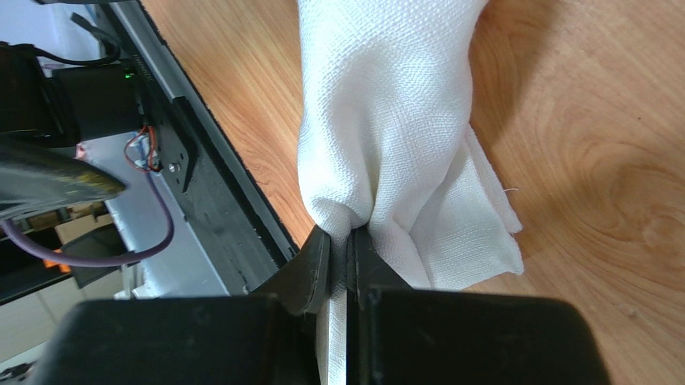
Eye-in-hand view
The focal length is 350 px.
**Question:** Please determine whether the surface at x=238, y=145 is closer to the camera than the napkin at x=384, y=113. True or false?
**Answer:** false

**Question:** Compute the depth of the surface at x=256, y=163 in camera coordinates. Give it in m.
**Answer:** 0.234 m

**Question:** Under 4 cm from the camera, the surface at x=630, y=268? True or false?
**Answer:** false

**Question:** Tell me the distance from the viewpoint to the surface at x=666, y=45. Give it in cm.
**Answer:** 7.9 cm

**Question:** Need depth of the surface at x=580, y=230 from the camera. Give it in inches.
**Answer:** 4.1 in

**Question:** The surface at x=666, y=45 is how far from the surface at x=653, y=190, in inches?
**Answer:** 1.4 in

